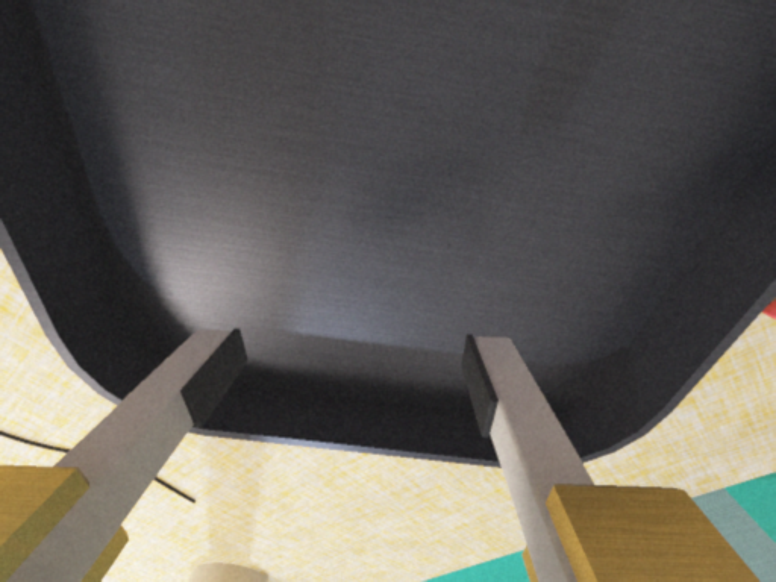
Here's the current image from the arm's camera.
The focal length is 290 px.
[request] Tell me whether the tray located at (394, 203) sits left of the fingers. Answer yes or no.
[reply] no
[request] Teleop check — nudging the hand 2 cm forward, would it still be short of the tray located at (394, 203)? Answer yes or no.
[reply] yes
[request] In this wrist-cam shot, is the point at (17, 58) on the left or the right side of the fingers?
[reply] left
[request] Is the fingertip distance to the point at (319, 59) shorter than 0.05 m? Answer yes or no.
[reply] no
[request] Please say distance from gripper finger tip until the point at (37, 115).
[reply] roughly 15.4 cm
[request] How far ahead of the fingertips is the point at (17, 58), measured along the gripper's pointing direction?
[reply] roughly 4.2 cm
